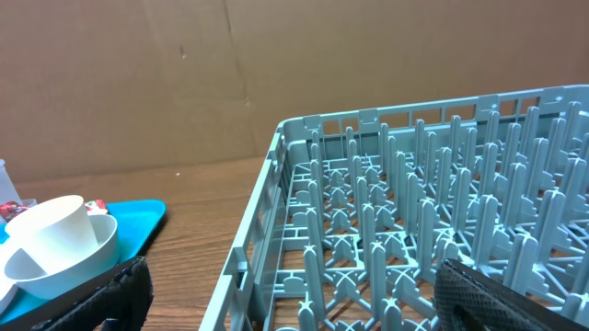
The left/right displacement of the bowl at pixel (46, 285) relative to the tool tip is 26.6 cm left.
